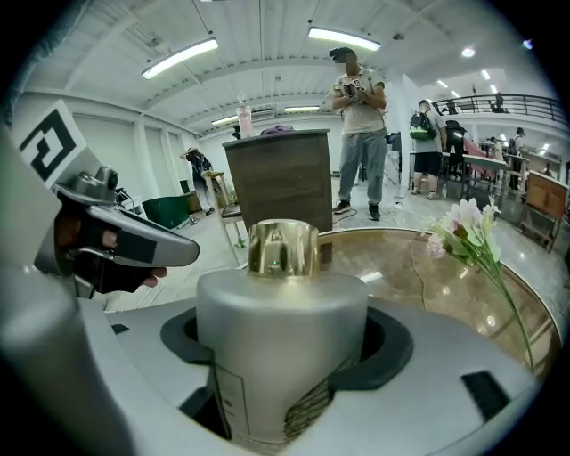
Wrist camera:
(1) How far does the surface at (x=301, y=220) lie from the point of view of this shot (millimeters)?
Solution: I'd say 686 mm.
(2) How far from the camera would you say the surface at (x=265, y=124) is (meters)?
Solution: The surface at (x=265, y=124) sits about 4.18 m away.
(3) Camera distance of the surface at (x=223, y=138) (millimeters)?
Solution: Its depth is about 4222 mm.
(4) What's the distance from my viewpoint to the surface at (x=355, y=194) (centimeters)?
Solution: I'd estimate 212 cm.
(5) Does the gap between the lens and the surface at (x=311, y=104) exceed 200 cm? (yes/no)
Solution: yes
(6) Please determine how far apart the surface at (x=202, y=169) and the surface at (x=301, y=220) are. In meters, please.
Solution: Looks like 2.47 m.
